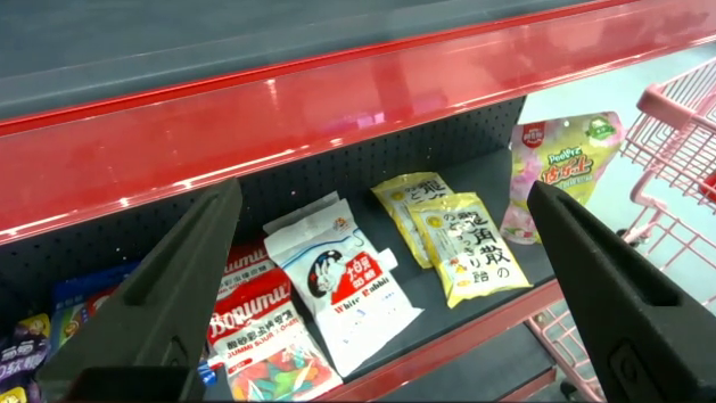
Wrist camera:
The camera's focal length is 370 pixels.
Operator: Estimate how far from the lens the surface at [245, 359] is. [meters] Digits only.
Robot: 0.455
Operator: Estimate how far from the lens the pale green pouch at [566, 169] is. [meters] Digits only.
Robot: 0.543
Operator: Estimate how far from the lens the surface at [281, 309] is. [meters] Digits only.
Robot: 0.482
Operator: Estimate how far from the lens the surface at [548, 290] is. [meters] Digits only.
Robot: 0.567
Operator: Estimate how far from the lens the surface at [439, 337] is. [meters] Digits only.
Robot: 0.516
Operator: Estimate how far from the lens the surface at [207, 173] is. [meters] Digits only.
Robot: 0.155
